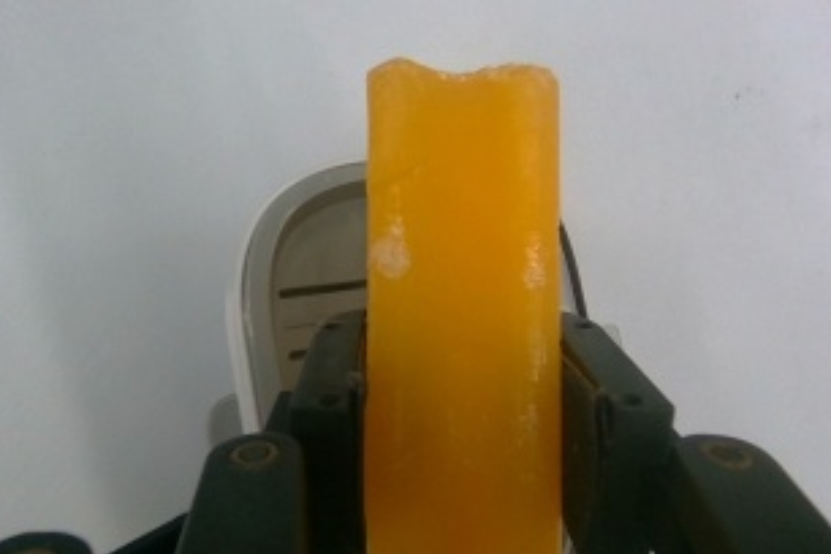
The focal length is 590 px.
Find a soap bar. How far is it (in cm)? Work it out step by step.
Pixel: (463, 346)
Endpoints: (367, 355), (558, 355)
Size in pixels = 558 - 367 = 191 px
Actual size ≈ 2.8 cm
Depth = focal length · actual size / size in pixels = 590 · 2.8 / 191 = 8.6 cm
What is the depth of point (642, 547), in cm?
7.9
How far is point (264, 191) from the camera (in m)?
0.20
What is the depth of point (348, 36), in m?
0.20
